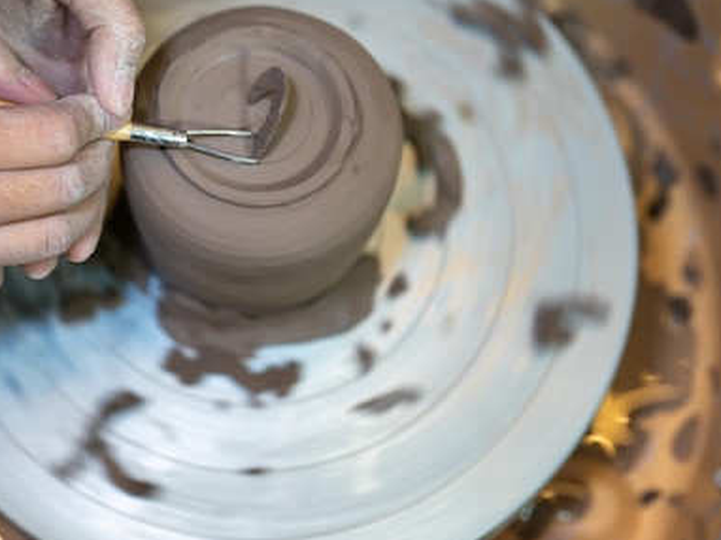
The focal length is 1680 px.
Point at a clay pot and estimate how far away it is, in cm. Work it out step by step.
Location: (293, 178)
Opposite edges: (229, 306), (301, 16)
Size in pixels = sqrt((301 - 229)^2 + (306 - 16)^2) = 299 px
True size ≈ 11.2 cm
Distance = focal length * true size / size in pixels = 1680 * 11.2 / 299 = 62.9 cm
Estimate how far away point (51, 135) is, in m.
0.56
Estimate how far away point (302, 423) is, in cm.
69.4
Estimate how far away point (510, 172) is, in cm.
73.4
